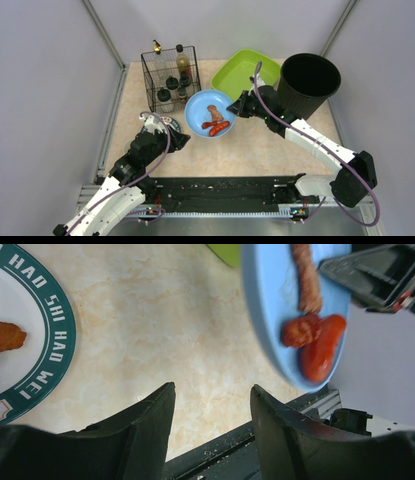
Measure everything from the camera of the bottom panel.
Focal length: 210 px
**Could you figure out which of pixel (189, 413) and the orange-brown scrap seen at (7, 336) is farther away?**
pixel (189, 413)

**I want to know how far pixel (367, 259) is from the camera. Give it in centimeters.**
about 23 centimeters

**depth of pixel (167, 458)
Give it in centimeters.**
about 31 centimeters

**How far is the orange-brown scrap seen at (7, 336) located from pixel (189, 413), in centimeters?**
about 24 centimeters

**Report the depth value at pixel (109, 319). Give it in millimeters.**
about 283 millimeters

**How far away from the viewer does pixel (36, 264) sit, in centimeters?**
about 22 centimeters

